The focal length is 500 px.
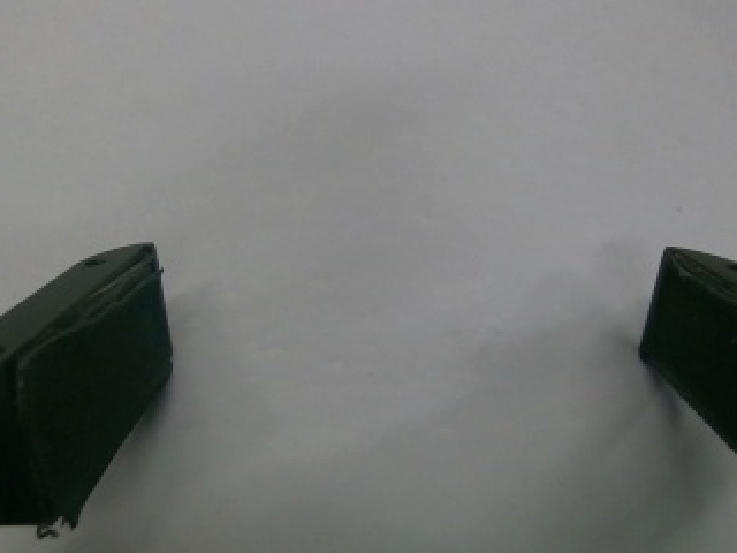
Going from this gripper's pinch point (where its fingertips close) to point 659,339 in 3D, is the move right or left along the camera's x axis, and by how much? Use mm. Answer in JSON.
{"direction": "right", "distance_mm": 46}

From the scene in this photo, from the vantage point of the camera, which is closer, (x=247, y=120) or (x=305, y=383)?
(x=305, y=383)

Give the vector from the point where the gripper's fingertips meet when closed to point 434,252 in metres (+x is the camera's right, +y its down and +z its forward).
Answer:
(0.007, -0.009, 0.026)

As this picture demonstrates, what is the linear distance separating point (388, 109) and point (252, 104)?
0.133ft

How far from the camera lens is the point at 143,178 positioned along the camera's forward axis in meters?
0.143

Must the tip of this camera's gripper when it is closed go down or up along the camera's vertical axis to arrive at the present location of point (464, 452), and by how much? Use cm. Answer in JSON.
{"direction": "down", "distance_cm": 4.2}

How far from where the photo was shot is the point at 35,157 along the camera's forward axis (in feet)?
0.473

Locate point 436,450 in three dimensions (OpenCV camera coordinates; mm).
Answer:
(17, 43, 124)

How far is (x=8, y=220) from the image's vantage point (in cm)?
13.9

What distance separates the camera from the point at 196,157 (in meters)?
0.145

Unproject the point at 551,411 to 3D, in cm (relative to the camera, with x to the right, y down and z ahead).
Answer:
(4.7, 3.4, 12.7)

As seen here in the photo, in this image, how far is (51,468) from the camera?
67mm

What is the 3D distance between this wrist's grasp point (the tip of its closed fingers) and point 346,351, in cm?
3.1

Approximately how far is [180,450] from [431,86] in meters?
0.124

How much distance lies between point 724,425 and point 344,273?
0.292 ft

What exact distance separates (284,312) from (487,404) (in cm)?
5.8

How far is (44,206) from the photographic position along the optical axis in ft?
0.459

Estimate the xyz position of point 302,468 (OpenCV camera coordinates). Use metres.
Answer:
(-0.016, 0.047, 0.122)

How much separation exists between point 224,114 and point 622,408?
0.452ft

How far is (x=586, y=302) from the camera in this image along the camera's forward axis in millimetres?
135

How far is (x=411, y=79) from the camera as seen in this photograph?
153 millimetres

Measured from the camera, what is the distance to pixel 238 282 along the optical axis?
135mm

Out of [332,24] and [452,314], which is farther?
[332,24]

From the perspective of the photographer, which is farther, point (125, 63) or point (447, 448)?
point (125, 63)

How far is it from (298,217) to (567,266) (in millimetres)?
76
